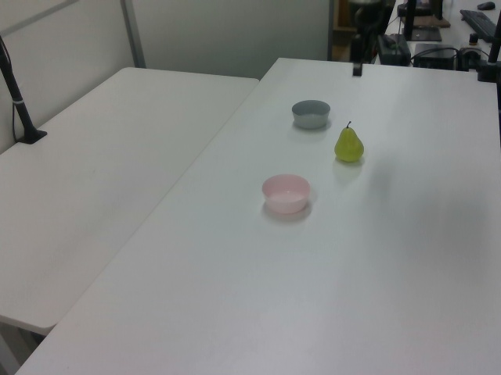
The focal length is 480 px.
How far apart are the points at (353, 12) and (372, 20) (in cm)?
4.5
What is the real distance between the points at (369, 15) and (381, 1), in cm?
4.9
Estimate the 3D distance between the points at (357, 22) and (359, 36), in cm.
3.4
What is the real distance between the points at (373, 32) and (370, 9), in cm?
7.6
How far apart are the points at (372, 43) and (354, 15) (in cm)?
11.4
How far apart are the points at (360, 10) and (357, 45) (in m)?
0.074
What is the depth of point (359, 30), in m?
1.067
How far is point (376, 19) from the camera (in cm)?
105.3
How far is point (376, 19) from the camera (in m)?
1.052
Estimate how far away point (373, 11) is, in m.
1.038
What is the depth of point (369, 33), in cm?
108.5
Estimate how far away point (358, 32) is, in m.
1.071
